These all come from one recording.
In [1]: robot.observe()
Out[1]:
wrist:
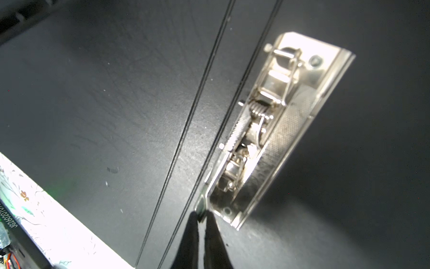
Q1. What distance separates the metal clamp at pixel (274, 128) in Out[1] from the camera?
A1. approx. 82 millimeters

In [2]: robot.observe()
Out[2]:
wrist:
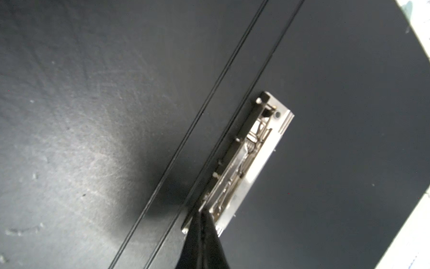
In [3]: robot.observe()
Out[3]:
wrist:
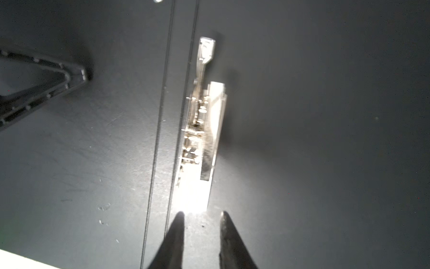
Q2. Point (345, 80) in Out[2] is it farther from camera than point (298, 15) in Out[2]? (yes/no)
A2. yes

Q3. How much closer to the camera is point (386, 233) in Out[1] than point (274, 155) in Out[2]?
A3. 35 millimeters

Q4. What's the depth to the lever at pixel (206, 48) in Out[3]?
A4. approx. 126 millimeters

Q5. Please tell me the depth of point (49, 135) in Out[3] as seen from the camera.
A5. approx. 153 millimeters

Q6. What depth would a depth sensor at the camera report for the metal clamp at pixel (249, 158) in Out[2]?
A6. approx. 106 millimeters

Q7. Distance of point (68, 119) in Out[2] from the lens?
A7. approx. 69 millimeters

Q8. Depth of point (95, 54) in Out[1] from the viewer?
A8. approx. 104 millimeters

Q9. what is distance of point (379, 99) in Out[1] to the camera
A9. approx. 71 millimeters

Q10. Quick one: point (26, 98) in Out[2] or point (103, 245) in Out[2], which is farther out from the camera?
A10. point (103, 245) in Out[2]

